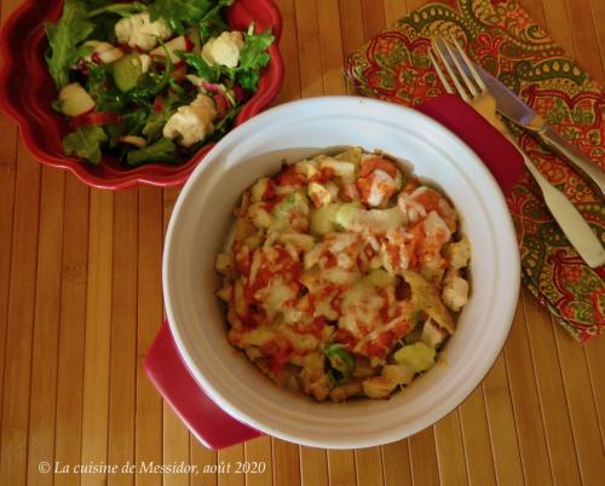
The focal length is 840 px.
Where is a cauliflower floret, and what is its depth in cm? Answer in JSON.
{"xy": [142, 32], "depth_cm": 55.3}
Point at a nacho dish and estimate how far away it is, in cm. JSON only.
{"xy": [344, 276], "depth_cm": 49.7}
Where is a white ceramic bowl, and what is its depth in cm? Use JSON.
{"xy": [214, 227], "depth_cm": 51.3}
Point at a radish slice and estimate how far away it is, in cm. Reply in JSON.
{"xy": [96, 119], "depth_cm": 53.9}
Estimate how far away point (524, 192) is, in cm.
57.4
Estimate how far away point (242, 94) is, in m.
0.560
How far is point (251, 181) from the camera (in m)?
0.525
